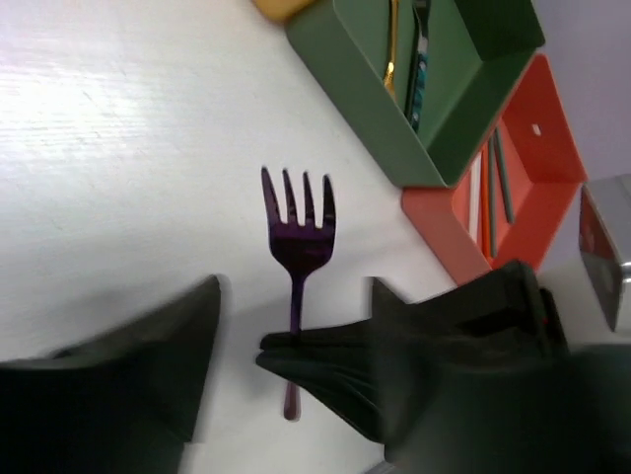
From where this photo was taken, how far away is the gold fork near (391, 40) in mm? Answer in JSON.
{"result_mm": 345}
Relative to pixel (161, 411), how far back does pixel (324, 56) sit in mm? Answer in JSON.
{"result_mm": 195}
How much distance separates the camera from pixel (318, 198) in mm? Answer in JSON.
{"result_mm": 324}
how far is pixel (609, 23) from pixel (328, 277) in real life
Answer in mm. Answer in JSON.
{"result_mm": 478}
Which of pixel (609, 23) or pixel (328, 277) is the shorter distance from the camera? Answer in JSON.
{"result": "pixel (328, 277)"}
Depth of pixel (116, 94) from the viewer in mm? Answer in JSON.
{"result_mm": 229}
what is distance between the gold fork near (391, 40) and pixel (73, 127)
Answer in mm. Answer in JSON.
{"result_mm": 270}
